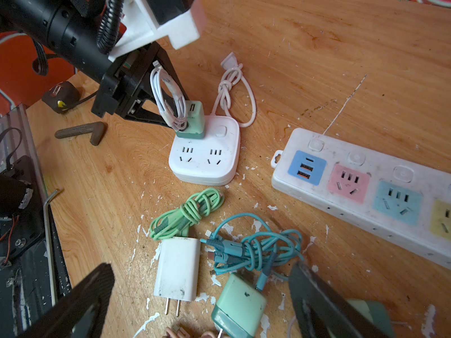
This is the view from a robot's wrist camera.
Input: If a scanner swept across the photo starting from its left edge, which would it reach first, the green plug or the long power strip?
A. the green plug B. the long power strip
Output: A
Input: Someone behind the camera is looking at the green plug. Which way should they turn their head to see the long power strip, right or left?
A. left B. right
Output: B
